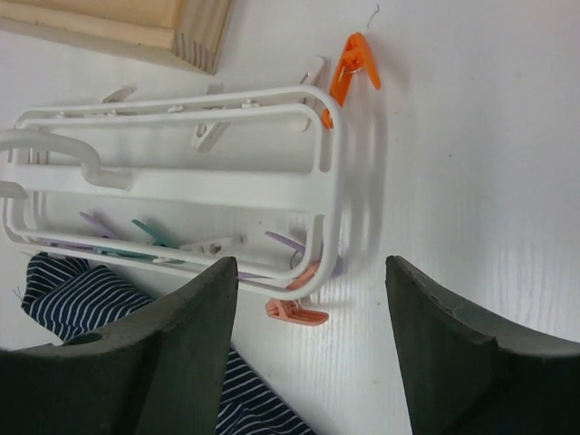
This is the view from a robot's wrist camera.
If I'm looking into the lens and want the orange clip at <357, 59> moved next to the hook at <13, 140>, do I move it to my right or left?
Right
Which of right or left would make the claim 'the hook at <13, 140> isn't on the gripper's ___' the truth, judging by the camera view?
Right
